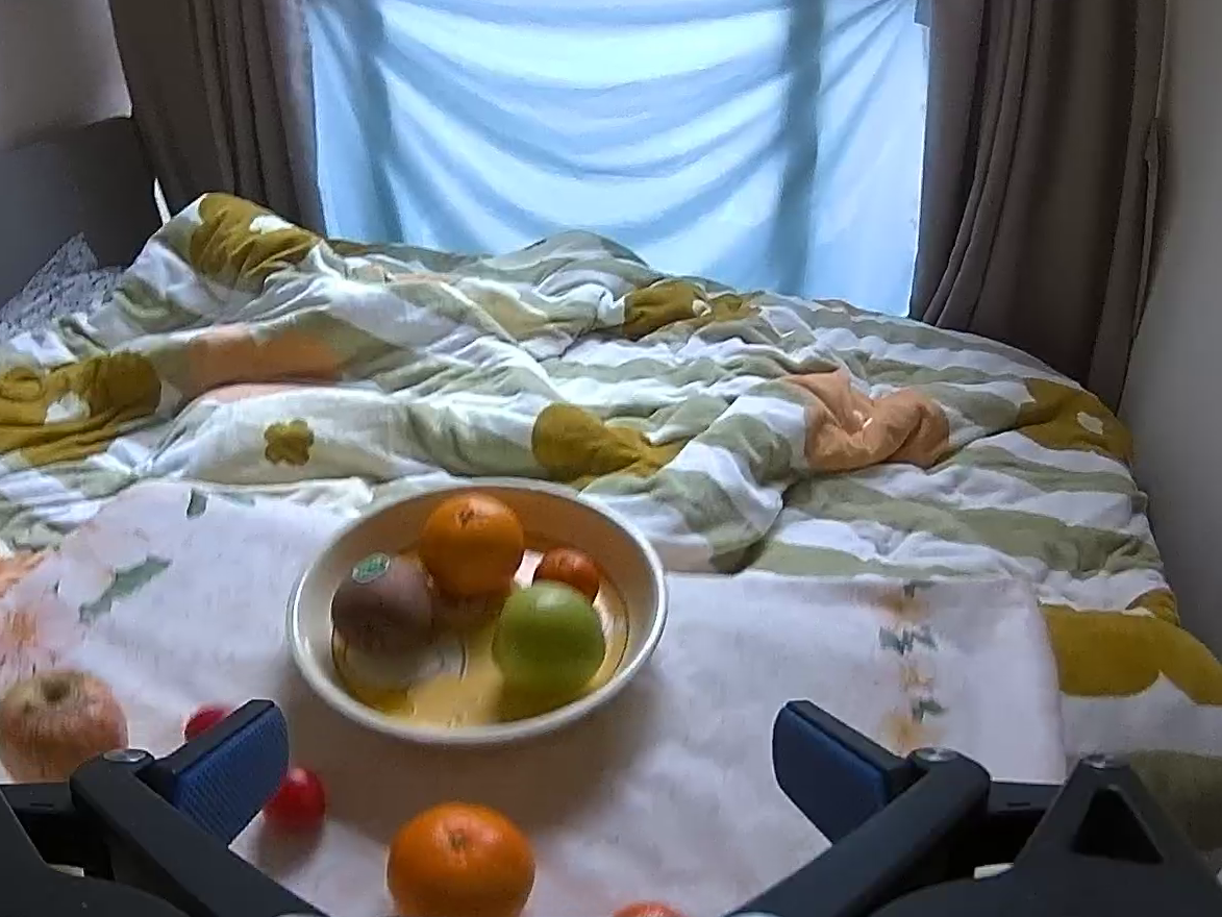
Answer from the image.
For the kiwi, the width is 5.3 centimetres.
From the viewpoint of this photo, the kiwi is 38.1 centimetres away.
The real width of the green apple is roughly 5.2 centimetres.
From the lens, the green apple is about 35.6 centimetres away.
